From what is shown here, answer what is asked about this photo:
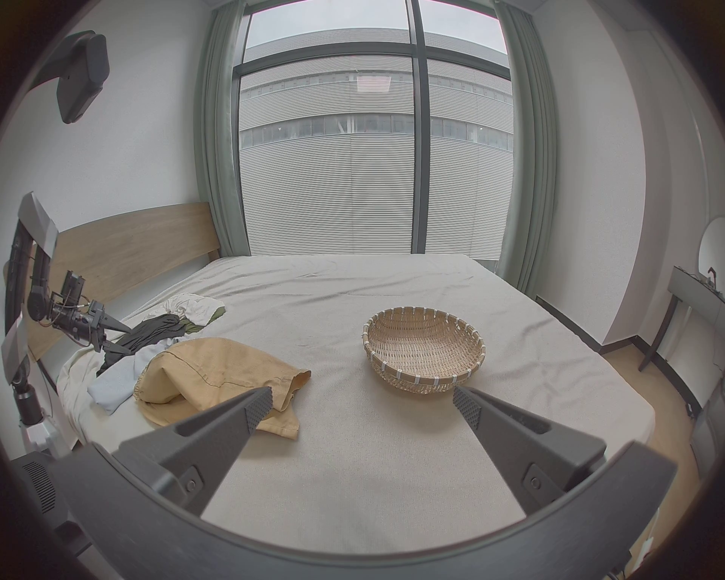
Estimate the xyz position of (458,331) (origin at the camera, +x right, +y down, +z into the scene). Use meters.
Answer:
(0.249, 0.104, 0.470)

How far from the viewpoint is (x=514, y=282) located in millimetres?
1317

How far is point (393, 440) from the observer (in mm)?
276

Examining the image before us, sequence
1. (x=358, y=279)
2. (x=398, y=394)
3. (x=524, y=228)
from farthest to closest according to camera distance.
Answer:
(x=524, y=228) > (x=358, y=279) > (x=398, y=394)

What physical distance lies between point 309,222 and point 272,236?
0.330 metres

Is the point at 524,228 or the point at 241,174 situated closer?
the point at 524,228

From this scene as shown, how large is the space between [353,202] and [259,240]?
822mm

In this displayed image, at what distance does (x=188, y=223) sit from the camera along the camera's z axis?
1.053m

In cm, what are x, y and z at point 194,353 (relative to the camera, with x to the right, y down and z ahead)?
(-39.4, 14.7, 36.1)

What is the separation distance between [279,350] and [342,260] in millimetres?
840

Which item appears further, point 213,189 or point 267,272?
point 213,189

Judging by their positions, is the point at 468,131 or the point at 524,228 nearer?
the point at 468,131

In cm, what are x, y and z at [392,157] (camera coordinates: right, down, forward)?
(22.0, -96.2, 124.0)

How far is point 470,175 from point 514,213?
418 millimetres

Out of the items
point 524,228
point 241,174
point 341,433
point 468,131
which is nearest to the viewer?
point 341,433

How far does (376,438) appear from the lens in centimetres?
28.1

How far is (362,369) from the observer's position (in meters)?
0.425

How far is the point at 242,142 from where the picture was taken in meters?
1.172

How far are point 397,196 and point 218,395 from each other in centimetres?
148.8

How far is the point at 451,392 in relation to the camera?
1.139ft

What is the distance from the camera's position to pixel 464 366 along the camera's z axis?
38.2 centimetres

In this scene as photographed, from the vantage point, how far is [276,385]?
310mm

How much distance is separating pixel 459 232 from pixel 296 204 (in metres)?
1.240
